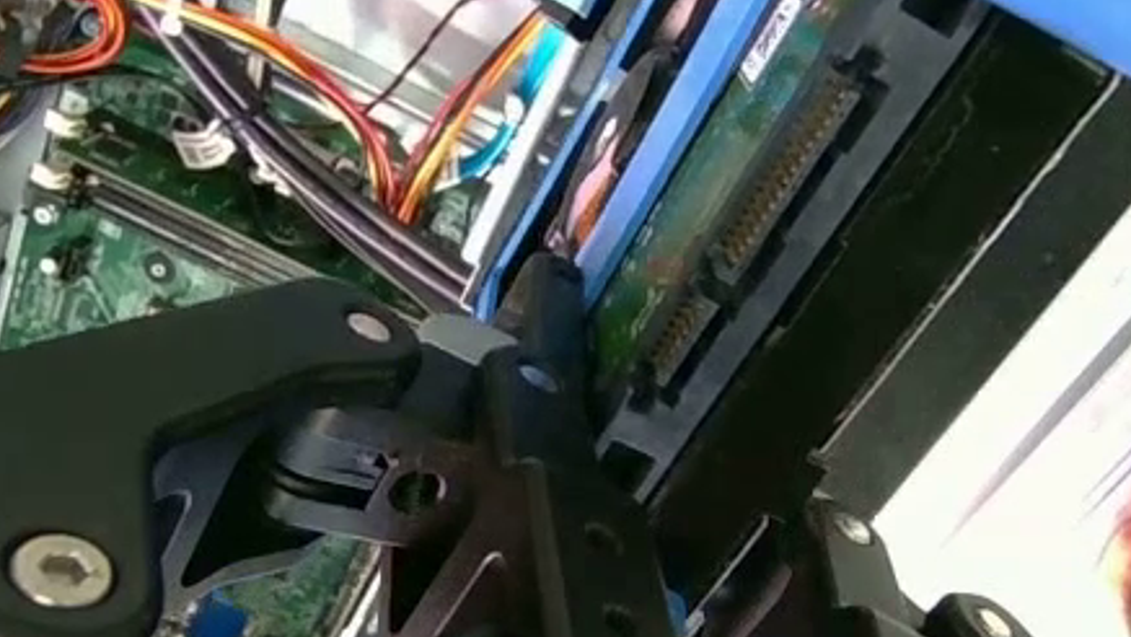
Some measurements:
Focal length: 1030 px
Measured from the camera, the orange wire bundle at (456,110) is 28.8 cm away.
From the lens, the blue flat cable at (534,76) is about 27.6 cm away.
